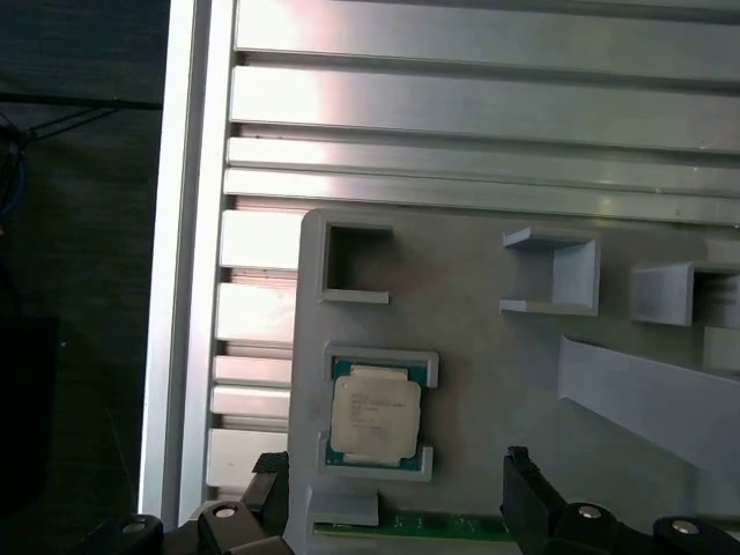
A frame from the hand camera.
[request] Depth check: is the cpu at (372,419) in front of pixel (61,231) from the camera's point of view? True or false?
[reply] true
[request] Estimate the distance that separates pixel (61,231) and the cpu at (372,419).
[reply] 119 cm
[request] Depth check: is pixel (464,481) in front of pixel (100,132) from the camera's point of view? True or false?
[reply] true
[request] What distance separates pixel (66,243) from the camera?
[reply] 112 cm
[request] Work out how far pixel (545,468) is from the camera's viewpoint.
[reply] 24 cm
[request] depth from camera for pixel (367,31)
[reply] 25 cm
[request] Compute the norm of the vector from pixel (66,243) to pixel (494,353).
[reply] 120 cm
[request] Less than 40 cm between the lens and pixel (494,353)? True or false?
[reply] true
